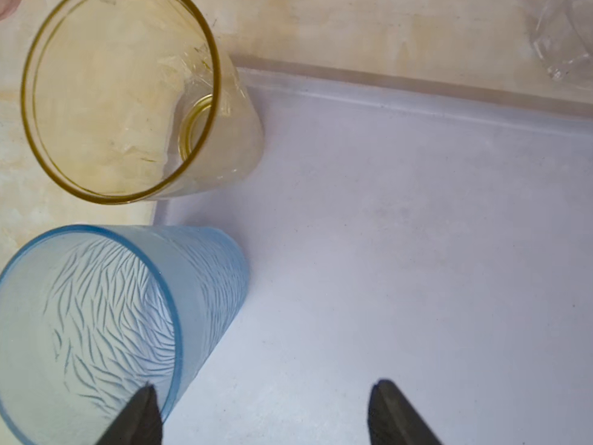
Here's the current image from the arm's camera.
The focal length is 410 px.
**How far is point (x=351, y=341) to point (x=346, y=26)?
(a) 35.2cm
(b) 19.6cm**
(b) 19.6cm

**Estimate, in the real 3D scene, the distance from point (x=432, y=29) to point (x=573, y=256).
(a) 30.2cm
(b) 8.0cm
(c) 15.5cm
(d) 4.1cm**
(c) 15.5cm

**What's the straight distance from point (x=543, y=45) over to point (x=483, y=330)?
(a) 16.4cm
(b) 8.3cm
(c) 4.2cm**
(a) 16.4cm

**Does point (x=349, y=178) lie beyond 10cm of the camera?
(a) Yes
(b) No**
(a) Yes

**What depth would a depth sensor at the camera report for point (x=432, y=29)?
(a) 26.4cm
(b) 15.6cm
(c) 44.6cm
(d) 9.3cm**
(a) 26.4cm

